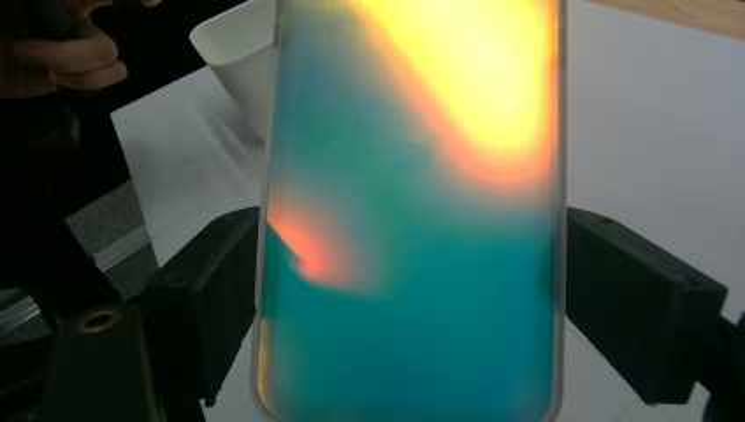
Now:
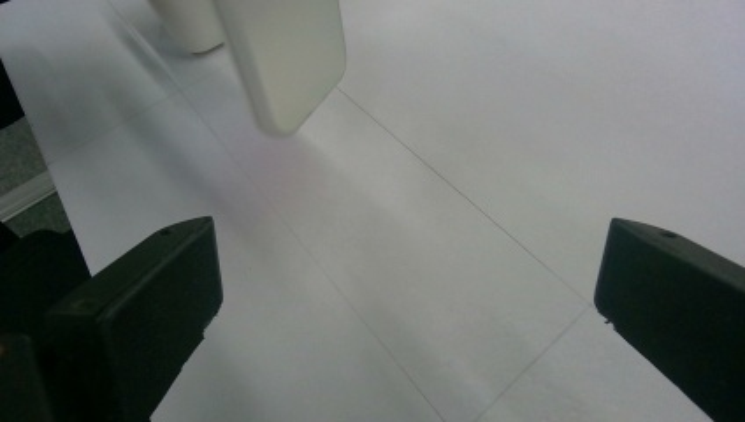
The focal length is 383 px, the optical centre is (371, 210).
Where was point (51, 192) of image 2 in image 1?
[142, 245]
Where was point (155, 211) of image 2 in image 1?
hidden
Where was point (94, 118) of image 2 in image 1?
[187, 199]
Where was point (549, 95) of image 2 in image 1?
[591, 175]
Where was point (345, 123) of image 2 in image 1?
hidden
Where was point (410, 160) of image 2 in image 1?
hidden
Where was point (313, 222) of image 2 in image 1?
hidden
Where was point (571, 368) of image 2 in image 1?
out of view
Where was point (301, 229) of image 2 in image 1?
hidden
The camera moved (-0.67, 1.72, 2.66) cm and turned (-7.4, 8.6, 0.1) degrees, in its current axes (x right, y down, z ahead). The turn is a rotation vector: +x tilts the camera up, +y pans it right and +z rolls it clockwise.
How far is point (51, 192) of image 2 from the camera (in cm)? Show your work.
Same point in image 1: (142, 245)
Lens distortion: small
With the camera's turn undone = (142, 245) rotated by (7.4, -8.6, -0.1) degrees = (57, 197)
Parallax in x = 57 - 51 = 6 px, too small to triangulate
Depth ≈ 112.5 cm
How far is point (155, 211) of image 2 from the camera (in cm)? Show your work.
Same point in image 1: hidden, so can't triangulate
Depth ≈ 24.5 cm
